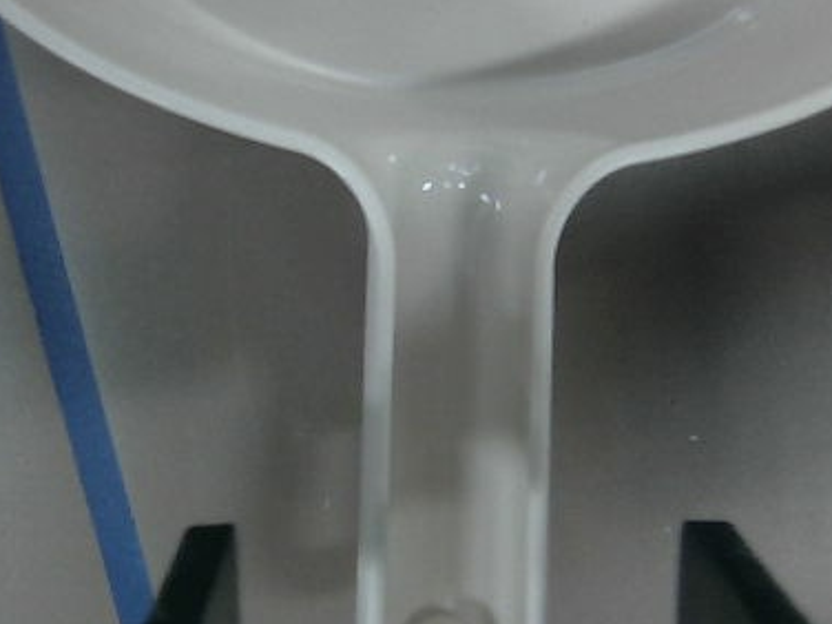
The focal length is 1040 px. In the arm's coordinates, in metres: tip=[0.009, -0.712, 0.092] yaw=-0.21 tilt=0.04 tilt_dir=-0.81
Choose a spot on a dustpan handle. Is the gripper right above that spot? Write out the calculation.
Dustpan handle: pixel (461, 448)
Where the gripper would land: (455, 520)
Error right in the image ~ 0.001 m
Error up in the image ~ 0.011 m
Image right, in the arm's axes = (cos(yaw), sin(yaw)) = (cos(-0.21), sin(-0.21)) = (0.978, -0.208)
Image up, in the arm's axes = (-sin(yaw), cos(yaw)) = (0.208, 0.978)
Move = error right * image right + error up * image up = 0.001 * (0.978, -0.208) + 0.011 * (0.208, 0.978) = (0.003, 0.011) m
Target = tip + move = (0.009, -0.712) + (0.003, 0.011) = (0.012, -0.701) m
Length of the move = sqrt(0.003**2 + 0.011**2) = 0.011 m
Lined up (within 0.02 m)? 0.011 < 0.02, so yes
